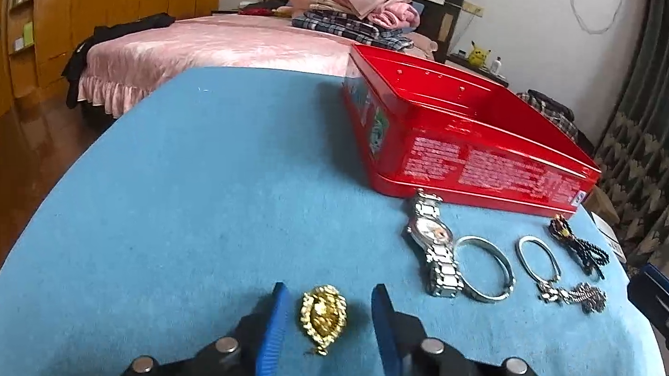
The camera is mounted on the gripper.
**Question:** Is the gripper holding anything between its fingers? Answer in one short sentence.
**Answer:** No, its fingers are open on either side of a gold ornament without gripping it.

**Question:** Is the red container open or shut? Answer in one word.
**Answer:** Open

**Question:** how wide the gold brooch at pixel (322, 317) is? I need it in m. Answer in JSON.
**Answer:** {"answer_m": 0.020}

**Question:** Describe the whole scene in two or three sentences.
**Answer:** A robot gripper is over a blue-covered table, with a gold ornament between its fingers. A silver watch, other jewelry and a red tin are also on the table. Behind it is a bedroom with a pink-covered bed, folded fabrics and a patterned curtain.

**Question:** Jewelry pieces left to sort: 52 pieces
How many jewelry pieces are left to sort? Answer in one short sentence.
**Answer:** There are 52 pieces left to sort.

